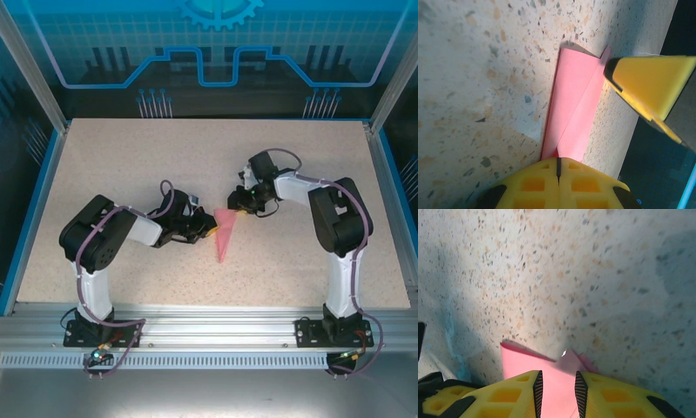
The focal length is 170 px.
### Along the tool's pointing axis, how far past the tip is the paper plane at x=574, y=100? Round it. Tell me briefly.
2 cm forward.

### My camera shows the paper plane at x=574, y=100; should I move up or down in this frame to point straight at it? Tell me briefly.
Up.

